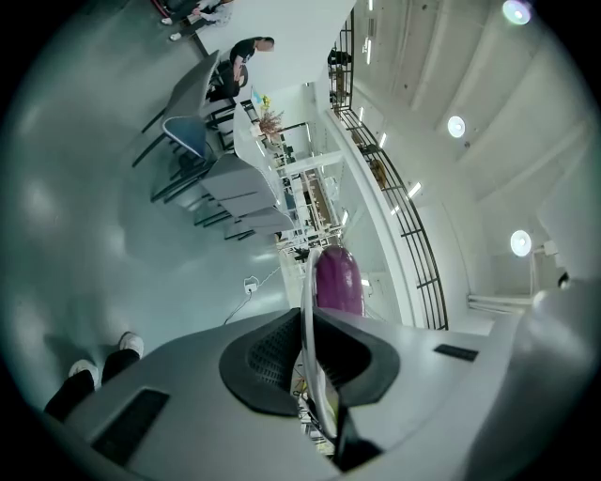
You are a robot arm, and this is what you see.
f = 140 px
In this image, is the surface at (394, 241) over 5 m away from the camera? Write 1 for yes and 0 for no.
0
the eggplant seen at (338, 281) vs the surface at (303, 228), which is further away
the surface at (303, 228)
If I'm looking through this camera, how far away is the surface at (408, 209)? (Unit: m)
3.38 m
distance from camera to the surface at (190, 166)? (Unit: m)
0.89 m
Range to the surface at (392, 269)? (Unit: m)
3.01 m
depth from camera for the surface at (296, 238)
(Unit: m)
3.73 m
